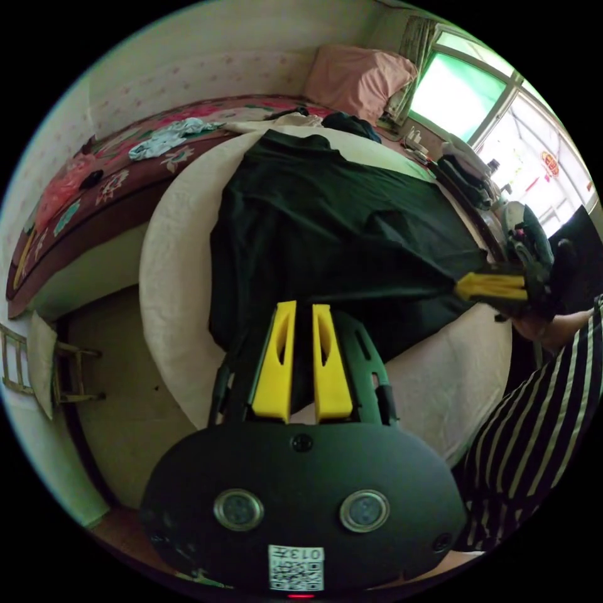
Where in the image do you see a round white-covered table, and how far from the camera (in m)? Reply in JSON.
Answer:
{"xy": [169, 251], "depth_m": 0.192}

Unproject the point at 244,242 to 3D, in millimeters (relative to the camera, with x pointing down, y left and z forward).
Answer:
(-79, 74, 204)

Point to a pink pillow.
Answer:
(358, 72)

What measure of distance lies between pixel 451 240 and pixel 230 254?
1.650 ft

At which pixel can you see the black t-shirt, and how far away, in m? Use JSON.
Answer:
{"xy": [333, 232], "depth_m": 0.244}

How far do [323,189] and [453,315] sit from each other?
335mm

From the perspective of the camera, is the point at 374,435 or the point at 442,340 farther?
the point at 442,340

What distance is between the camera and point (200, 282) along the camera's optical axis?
0.616 ft

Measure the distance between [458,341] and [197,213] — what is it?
1.612 feet

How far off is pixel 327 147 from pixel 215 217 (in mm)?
379

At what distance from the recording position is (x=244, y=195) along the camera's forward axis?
23.5 cm

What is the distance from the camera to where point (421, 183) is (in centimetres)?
44.1

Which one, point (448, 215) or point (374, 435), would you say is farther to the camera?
point (448, 215)

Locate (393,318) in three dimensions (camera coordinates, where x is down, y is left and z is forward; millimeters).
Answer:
(17, -116, 209)

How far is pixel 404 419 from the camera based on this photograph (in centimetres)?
18.2

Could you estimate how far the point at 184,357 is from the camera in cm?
15.8

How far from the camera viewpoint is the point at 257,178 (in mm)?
260

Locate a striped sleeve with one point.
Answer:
(534, 427)

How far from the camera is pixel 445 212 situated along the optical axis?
15.81 inches

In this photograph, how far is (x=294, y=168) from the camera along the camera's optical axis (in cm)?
29.5

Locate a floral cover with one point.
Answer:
[94, 188]
